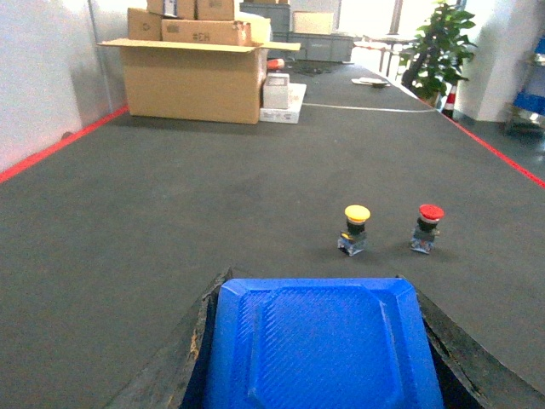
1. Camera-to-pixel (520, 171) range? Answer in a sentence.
The picture puts pixel (520, 171) at a depth of 95.4 centimetres.
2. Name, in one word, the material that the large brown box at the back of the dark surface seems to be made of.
Cardboard
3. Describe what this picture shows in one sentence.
A blue object is in front of the camera above a dark grey surface with red edges, where two small bottle-like items, one with a yellow top and one with a red top, stand in front of a pile of brown boxes, with a leafy plant in the background.
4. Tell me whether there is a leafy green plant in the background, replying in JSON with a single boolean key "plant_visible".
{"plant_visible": true}
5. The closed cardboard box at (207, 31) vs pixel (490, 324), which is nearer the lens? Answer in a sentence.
Between the closed cardboard box at (207, 31) and pixel (490, 324), the one that comes first in depth is pixel (490, 324).
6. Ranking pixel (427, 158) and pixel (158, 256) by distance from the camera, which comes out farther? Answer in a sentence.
For pixel (427, 158) versus pixel (158, 256), the deeper object is pixel (427, 158).
